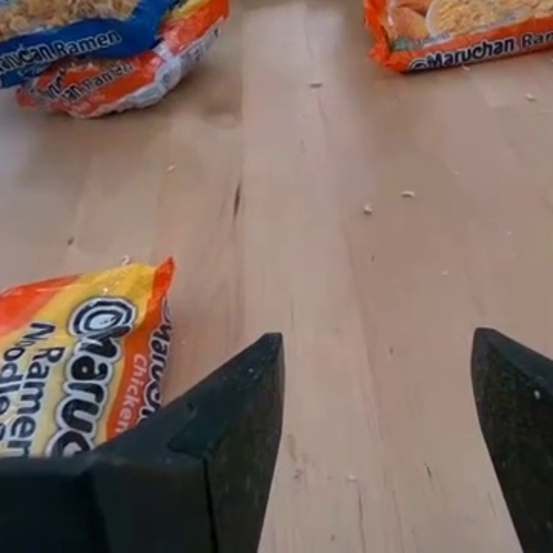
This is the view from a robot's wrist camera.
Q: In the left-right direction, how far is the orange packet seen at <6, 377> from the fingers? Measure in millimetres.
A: left: 110
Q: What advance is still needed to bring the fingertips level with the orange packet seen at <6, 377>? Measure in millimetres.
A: 37
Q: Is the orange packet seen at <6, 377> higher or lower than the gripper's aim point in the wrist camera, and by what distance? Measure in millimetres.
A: down: 27
